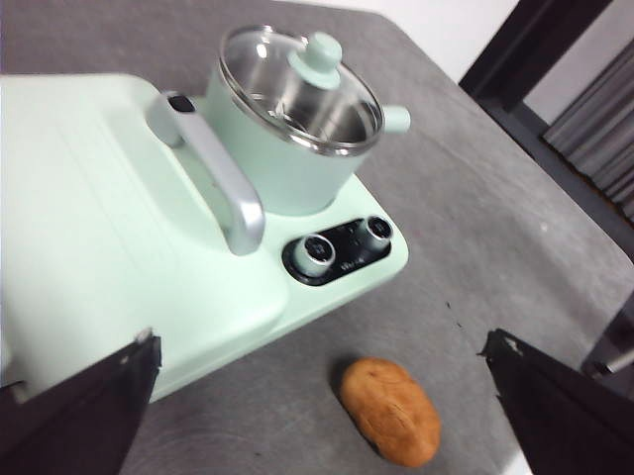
Prompt: From the camera's view, which of the two is not the leftmost: the lid knob or the chrome handle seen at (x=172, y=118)?
Response: the lid knob

Prompt: A puck slides from the chrome handle horizontally toward the left border of the image. Will it go over the image's central vertical line?
Response: no

